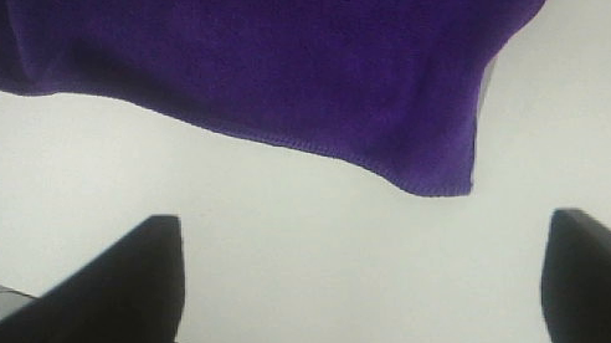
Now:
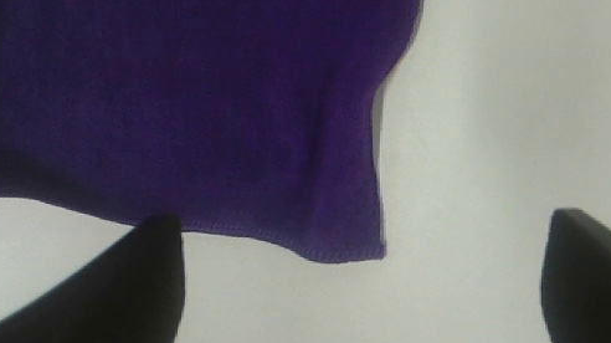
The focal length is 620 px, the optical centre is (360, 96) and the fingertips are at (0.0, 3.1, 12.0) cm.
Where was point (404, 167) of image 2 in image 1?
[503, 117]
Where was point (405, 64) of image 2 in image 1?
[525, 30]
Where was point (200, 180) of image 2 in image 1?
[296, 102]
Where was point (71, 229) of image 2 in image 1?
[161, 126]
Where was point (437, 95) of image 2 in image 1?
[552, 64]
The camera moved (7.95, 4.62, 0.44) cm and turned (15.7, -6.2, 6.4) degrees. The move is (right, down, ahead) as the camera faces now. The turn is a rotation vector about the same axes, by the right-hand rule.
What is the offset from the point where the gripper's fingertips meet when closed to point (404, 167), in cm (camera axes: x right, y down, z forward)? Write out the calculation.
In image 1: (503, 117)
Lens distortion: small
With the camera's turn undone = (503, 117) rotated by (-15.7, 6.2, -6.4) degrees = (596, 275)
Disparity in x = 596 - 404 = 192 px
Pixels from centre = 596 - 360 = 236 px
Depth = (focal length * move right - pixels from centre * move ahead) / disparity = (620 * 7.95 - 236 * 0.44) / 192 = (4929 - 103.84) / 192 = 4825.16 / 192 = 25.1 cm
Right of the camera = (x - centre x) * depth / focal length = (404 - 360) * 25.1 / 620 = 1.8 cm
Down from the camera = (y - centre y) * depth / focal length = (167 - 96) * 25.1 / 620 = 2.9 cm
From the fingertips = (right, down, depth) - fingertips = (1.8, 2.9, 25.1) - (0.0, 3.1, 12.0) = (1.8, -0.2, 13.1) cm
Would closing now pinch that exact spot? no
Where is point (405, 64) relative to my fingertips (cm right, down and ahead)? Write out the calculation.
In image 1: (525, 30)
Lens distortion: small
With the camera's turn undone = (525, 30) rotated by (-15.7, 6.2, -6.4) degrees = (601, 179)
Disparity in x = 601 - 405 = 196 px
Pixels from centre = 601 - 360 = 241 px
Depth = (focal length * move right - pixels from centre * move ahead) / disparity = (620 * 7.95 - 241 * 0.44) / 196 = (4929 - 106.04) / 196 = 4822.96 / 196 = 24.6 cm
Right of the camera = (x - centre x) * depth / focal length = (405 - 360) * 24.6 / 620 = 1.8 cm
Down from the camera = (y - centre y) * depth / focal length = (64 - 96) * 24.6 / 620 = -1.3 cm
From the fingertips = (right, down, depth) - fingertips = (1.8, -1.3, 24.6) - (0.0, 3.1, 12.0) = (1.8, -4.4, 12.6) cm
Would closing now pinch that exact spot? no
